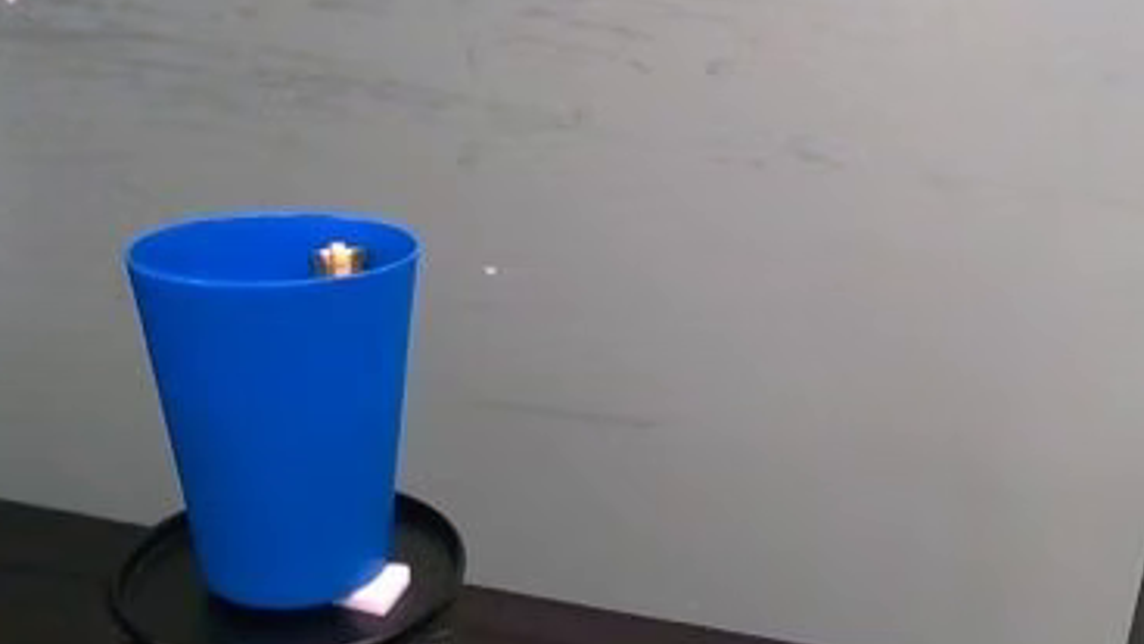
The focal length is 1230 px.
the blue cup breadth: 5.0 cm
